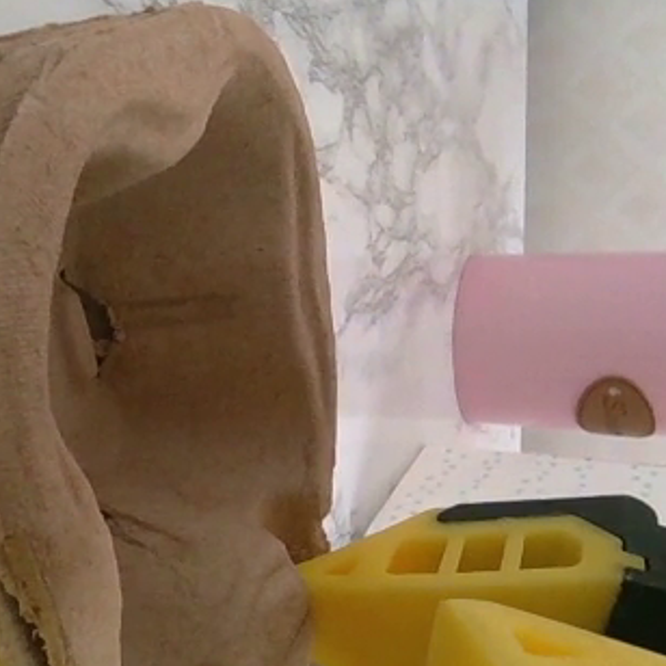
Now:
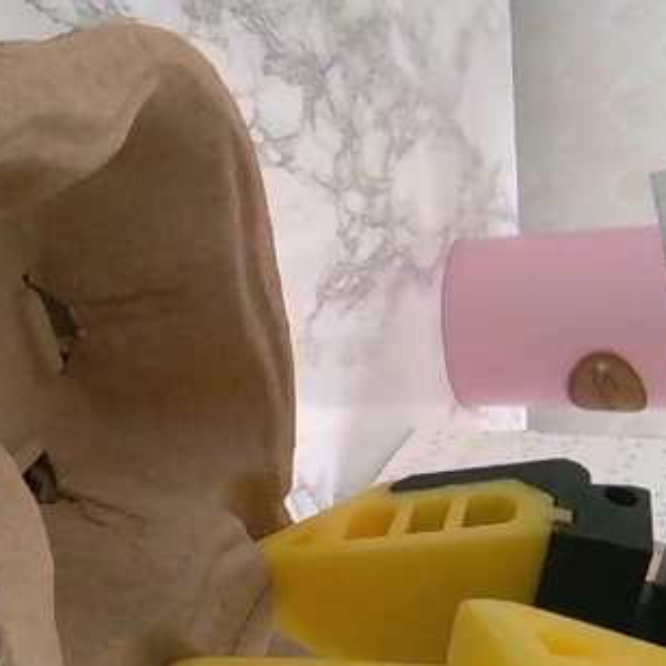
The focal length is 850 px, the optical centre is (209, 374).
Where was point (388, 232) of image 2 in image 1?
[411, 246]
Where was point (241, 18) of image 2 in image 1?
[292, 22]
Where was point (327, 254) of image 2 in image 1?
[357, 266]
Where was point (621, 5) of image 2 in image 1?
[636, 27]
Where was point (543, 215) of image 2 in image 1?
[546, 233]
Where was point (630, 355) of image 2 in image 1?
[641, 381]
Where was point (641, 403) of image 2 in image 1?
[648, 429]
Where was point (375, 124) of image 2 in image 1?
[405, 136]
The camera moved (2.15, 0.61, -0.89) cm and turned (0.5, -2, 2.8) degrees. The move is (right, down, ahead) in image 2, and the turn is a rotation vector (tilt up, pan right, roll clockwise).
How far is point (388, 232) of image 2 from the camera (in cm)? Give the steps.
Same point in image 1: (411, 246)
Lens distortion: small
Corrected for the turn = (411, 246) rotated by (-0.5, 2, -2.8) degrees = (436, 242)
Parallax in x = 436 - 388 = 48 px
Pixels from centre = 436 - 209 = 227 px
Depth = (focal length · move right - pixels from centre · move ahead) / parallax = (850 · 2.15 - 227 · (-0.89)) / 48 = (1827.5 - (-202.03)) / 48 = 2029.53 / 48 = 42.3 cm
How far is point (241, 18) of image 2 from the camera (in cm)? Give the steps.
Same point in image 1: (292, 22)
Lens distortion: small
Corrected for the turn = (292, 22) rotated by (-0.5, 2, -2.8) degrees = (305, 25)
Parallax in x = 305 - 241 = 64 px
Pixels from centre = 305 - 209 = 96 px
Depth = (focal length · move right - pixels from centre · move ahead) / parallax = (850 · 2.15 - 96 · (-0.89)) / 64 = (1827.5 - (-85.44)) / 64 = 1912.94 / 64 = 29.9 cm
